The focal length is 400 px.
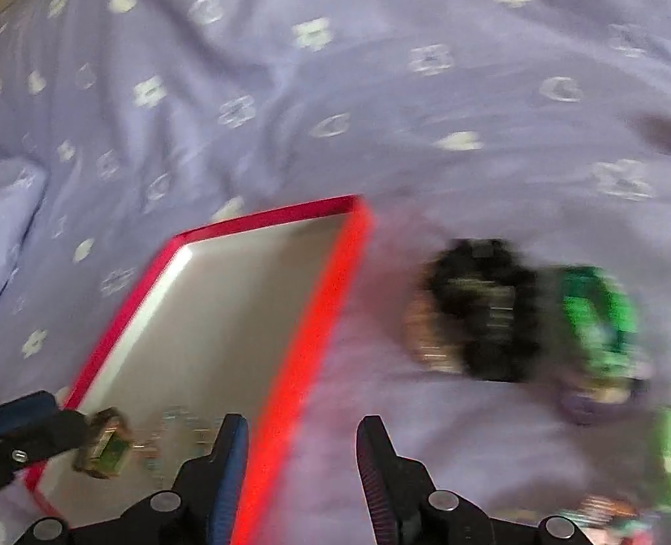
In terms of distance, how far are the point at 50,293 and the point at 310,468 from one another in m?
0.462

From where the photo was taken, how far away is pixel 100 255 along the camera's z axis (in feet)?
1.476

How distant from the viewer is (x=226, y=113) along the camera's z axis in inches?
18.61

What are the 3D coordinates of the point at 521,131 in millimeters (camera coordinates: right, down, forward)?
(160, -124, 305)

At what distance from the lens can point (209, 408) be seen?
23.4 cm

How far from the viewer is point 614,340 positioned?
15.0 centimetres

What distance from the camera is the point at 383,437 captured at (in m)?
0.106

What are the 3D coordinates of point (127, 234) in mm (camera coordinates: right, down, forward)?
(-258, -53, 456)

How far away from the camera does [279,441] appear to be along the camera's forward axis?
0.602 feet

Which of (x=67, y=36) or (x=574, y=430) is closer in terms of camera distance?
(x=574, y=430)

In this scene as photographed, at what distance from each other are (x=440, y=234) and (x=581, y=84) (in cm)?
24.9

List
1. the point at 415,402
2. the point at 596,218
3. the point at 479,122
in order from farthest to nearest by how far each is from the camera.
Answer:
1. the point at 479,122
2. the point at 596,218
3. the point at 415,402

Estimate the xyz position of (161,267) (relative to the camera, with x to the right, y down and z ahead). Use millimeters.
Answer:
(-169, -8, 368)

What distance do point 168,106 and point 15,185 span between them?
14.97 inches

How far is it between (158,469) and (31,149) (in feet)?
2.355

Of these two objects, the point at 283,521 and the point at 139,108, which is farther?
the point at 139,108

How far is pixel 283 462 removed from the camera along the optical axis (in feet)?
0.608

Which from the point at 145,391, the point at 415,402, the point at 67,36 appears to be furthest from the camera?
the point at 67,36

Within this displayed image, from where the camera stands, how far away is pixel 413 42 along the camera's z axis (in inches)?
15.81

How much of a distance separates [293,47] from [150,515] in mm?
487

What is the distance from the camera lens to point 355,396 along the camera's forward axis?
204mm

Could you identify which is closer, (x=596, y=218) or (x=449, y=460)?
(x=449, y=460)

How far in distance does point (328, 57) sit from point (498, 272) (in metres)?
0.353
